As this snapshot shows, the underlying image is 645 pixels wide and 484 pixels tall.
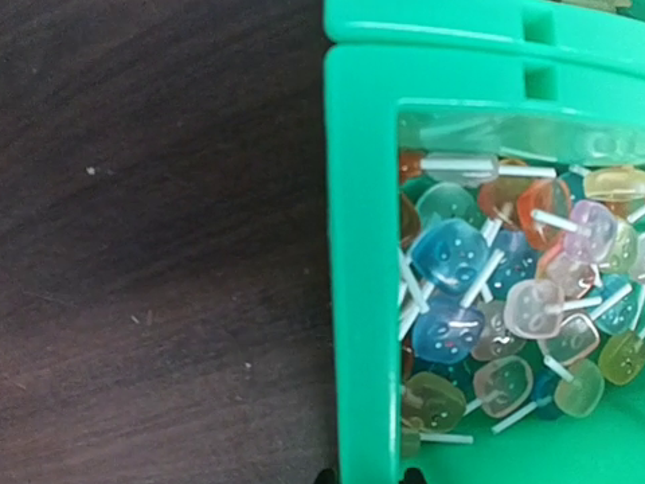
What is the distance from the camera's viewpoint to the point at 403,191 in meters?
0.138

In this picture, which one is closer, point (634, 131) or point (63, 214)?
point (634, 131)

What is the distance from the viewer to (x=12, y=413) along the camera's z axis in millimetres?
160

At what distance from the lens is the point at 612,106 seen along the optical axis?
6.9cm

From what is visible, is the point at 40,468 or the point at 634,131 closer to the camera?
the point at 634,131

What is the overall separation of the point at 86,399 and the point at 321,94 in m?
0.149

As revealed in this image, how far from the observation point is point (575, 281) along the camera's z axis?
14.1 cm

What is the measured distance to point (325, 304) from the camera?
157 mm

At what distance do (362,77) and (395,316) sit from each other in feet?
0.126

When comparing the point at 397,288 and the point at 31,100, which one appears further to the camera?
the point at 31,100

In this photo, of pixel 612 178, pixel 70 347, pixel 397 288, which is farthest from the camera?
pixel 70 347

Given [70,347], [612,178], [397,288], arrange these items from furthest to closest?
[70,347] > [612,178] > [397,288]

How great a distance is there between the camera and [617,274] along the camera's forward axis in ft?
0.475

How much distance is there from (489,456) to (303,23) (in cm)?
16.2

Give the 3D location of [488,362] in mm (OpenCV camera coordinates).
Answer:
(57, 42, 146)

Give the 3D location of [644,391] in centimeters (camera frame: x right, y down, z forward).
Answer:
(14.0, 6.6, 15.5)

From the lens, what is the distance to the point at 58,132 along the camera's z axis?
0.486ft

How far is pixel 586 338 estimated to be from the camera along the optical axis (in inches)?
5.72

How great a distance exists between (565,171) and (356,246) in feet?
0.347

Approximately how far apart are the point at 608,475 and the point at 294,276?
0.418 feet

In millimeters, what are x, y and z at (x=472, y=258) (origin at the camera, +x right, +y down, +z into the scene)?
(46, 5, 134)

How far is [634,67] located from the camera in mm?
68

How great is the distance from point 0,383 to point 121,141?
0.392 ft
